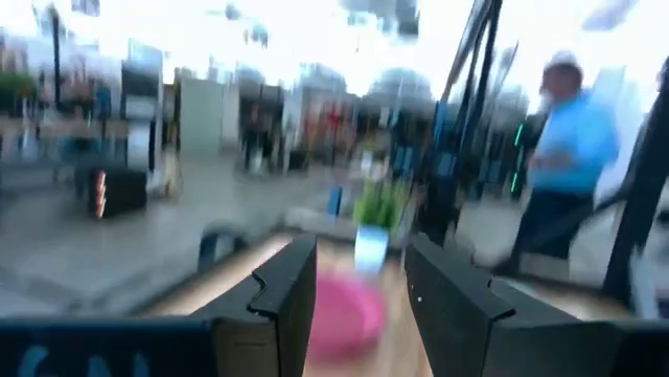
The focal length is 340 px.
foreground pick, pixel [244, 160] vs pixel [158, 122] ... pixel [158, 122]
pixel [18, 90] observed depth ... 11 ft
pixel [402, 85] / pixel [645, 35] distance ... 8 ft
measured depth of pixel [372, 127] ... 15 ft
sensor-to-pixel [402, 85] distance ... 14 ft
more distant of pixel [279, 194] / pixel [645, 35] ... pixel [279, 194]
